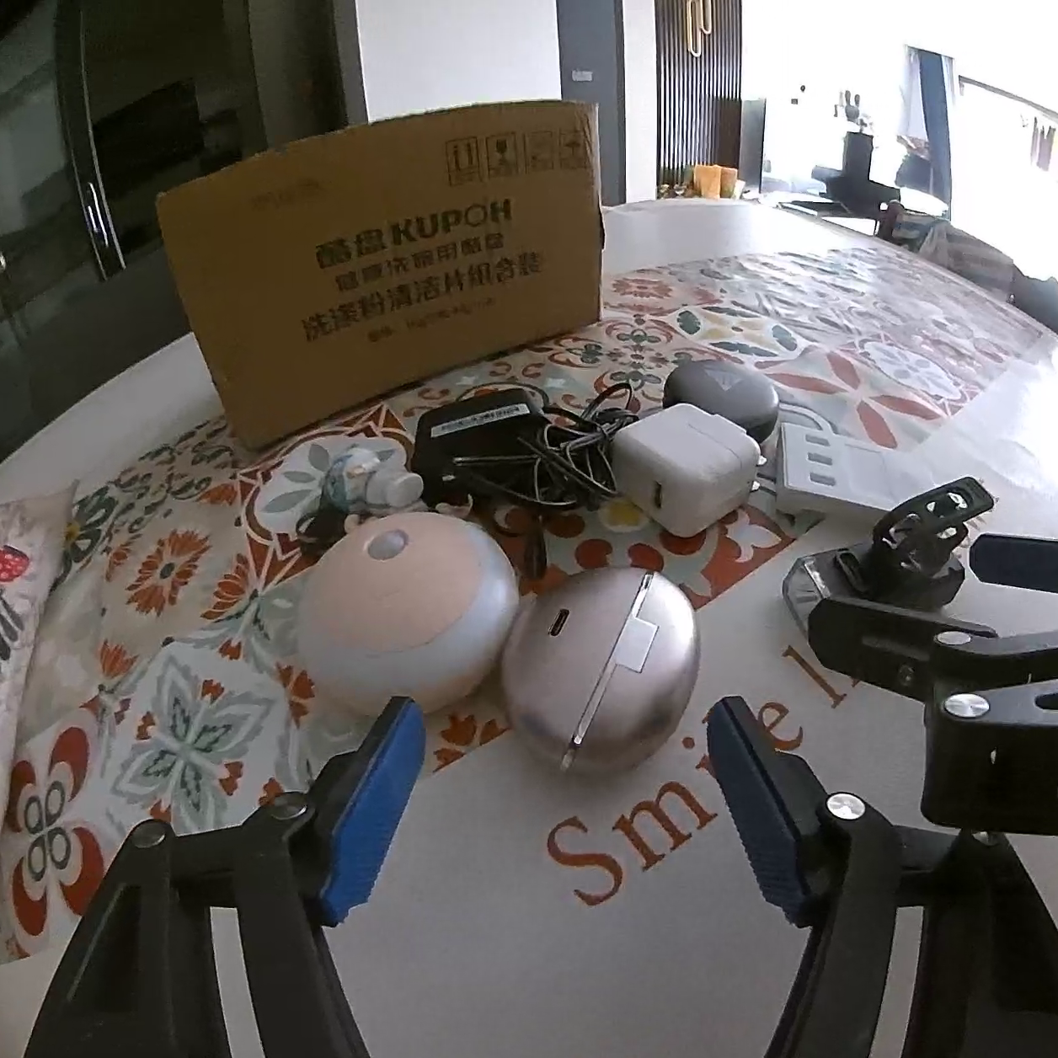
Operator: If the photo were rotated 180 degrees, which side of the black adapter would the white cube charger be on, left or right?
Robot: left
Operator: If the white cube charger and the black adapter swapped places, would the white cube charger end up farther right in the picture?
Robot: no
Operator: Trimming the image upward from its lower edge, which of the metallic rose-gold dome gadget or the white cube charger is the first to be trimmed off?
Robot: the metallic rose-gold dome gadget
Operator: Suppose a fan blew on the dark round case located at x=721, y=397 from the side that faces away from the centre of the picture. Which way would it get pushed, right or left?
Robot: left
